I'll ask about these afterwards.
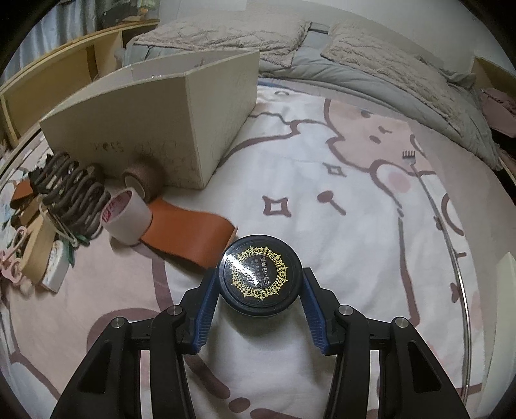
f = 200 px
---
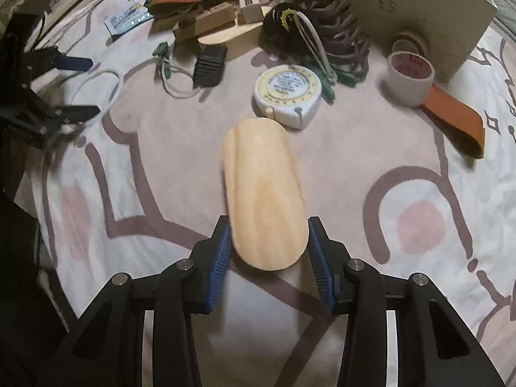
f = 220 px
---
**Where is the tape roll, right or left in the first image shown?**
Left.

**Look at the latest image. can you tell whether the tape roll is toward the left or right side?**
Right.

